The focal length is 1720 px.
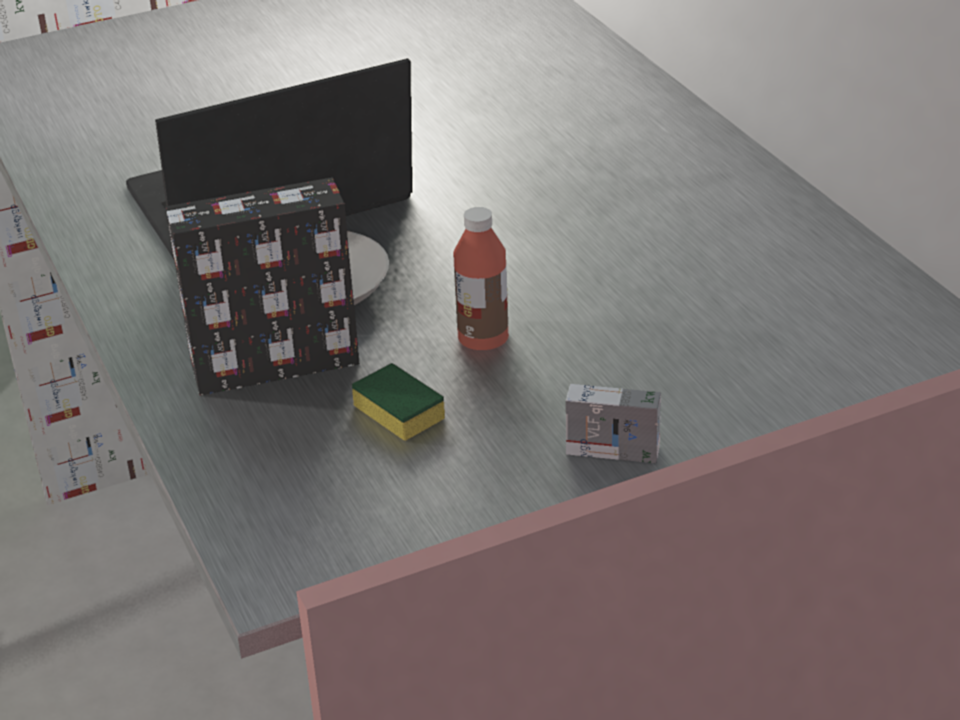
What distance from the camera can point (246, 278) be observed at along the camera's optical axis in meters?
1.764

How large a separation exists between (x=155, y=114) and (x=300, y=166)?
0.413m

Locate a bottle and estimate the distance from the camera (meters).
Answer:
(480, 283), 1.828 meters

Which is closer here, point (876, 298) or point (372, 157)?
point (876, 298)

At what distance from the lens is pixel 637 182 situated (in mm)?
2164

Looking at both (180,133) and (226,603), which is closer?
(226,603)

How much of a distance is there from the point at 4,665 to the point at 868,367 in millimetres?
1552

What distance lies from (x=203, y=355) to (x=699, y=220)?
644 millimetres

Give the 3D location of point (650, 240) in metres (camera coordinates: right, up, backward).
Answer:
(0.203, 0.142, -2.050)

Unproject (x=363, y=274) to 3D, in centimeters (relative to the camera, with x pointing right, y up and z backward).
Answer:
(-13.5, 9.9, -199.5)

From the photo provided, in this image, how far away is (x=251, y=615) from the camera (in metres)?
1.553

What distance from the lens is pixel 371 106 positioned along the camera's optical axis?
6.678 ft

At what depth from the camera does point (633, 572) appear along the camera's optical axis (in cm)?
128.0

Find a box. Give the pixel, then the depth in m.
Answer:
(265, 284), 1.775 m

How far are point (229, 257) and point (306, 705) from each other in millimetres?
1095

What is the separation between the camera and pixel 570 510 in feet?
4.037

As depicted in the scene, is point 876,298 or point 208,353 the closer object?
point 208,353

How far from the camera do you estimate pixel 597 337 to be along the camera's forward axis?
189.0 centimetres

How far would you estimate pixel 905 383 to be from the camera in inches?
70.88
